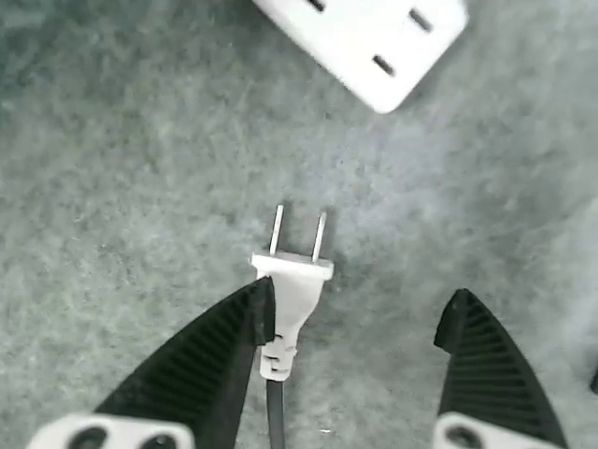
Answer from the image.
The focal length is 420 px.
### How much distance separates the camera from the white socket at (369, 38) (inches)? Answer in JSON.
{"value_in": 3.9}

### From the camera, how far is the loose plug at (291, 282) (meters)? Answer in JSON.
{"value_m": 0.130}

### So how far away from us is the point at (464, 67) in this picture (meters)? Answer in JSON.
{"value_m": 0.119}

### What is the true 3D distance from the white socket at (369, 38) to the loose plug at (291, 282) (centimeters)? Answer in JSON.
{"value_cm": 7.2}

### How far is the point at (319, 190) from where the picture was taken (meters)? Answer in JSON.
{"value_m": 0.128}

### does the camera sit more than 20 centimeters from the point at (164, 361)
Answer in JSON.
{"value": false}

